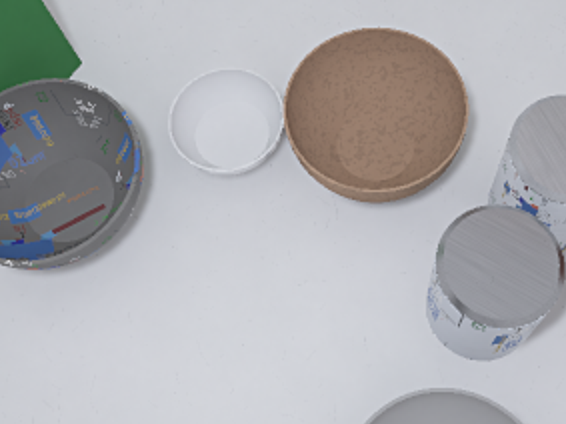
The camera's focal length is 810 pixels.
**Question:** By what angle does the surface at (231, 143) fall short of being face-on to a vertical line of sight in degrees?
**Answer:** roughly 0 degrees

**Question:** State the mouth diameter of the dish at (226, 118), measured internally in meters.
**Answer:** roughly 0.083 m

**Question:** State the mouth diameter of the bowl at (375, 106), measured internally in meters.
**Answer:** roughly 0.123 m

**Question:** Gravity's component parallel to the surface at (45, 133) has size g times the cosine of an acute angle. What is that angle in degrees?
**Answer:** roughly 38 degrees

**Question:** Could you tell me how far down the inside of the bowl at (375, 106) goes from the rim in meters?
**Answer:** roughly 0.062 m

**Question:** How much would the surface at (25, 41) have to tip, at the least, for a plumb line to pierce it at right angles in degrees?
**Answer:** roughly 90 degrees

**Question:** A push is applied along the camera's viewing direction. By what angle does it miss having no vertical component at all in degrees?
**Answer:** roughly 69 degrees

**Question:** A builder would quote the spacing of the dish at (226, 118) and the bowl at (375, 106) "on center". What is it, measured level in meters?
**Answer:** roughly 0.111 m

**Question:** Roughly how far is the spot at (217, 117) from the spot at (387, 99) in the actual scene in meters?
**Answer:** roughly 0.133 m

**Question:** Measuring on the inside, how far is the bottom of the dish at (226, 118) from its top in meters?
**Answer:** roughly 0.027 m

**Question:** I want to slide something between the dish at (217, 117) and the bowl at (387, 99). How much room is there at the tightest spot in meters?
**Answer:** roughly 0.011 m

